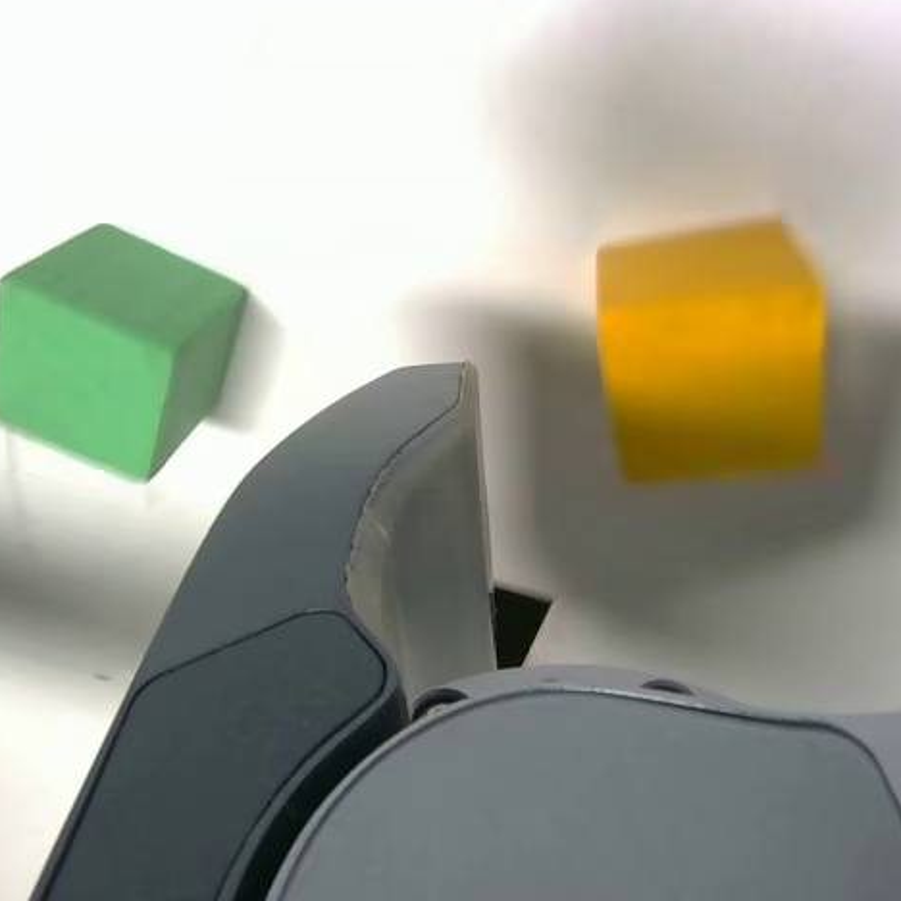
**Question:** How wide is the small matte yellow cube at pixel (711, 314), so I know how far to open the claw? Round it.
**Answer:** ~4cm

